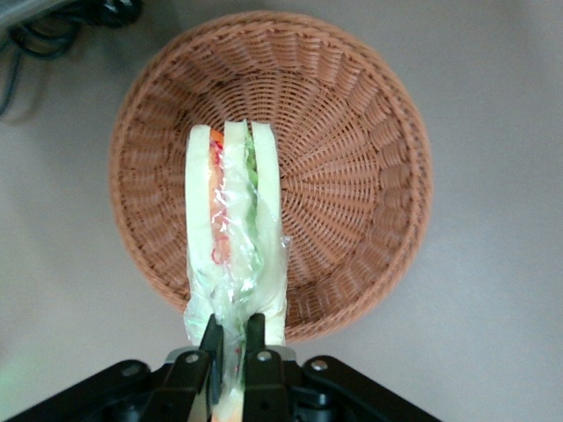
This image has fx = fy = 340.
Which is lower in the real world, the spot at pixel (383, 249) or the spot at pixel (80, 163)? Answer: The spot at pixel (80, 163).
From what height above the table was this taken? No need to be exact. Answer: About 0.35 m.
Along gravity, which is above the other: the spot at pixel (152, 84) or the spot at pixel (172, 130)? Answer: The spot at pixel (152, 84).
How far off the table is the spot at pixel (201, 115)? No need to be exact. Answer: About 0.02 m.
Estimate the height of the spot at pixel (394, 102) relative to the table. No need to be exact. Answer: About 0.06 m.
